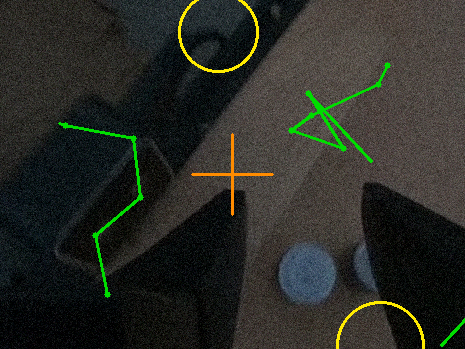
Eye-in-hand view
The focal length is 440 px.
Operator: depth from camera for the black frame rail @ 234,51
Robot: ~20.3 cm.
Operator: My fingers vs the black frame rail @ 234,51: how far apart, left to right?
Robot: Left 2.5 cm.
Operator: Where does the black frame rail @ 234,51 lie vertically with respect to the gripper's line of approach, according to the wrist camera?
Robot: Up 1.7 cm.
